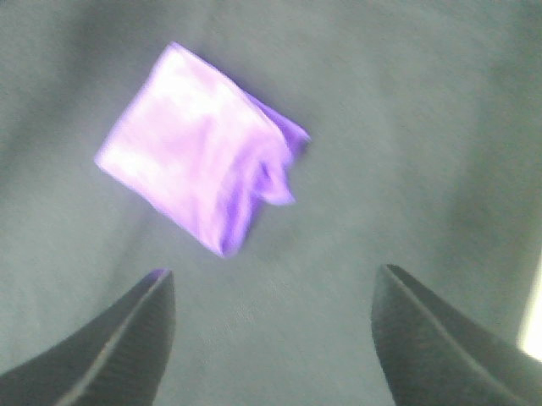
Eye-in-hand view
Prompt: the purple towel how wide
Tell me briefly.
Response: It measures about 18.2 centimetres.

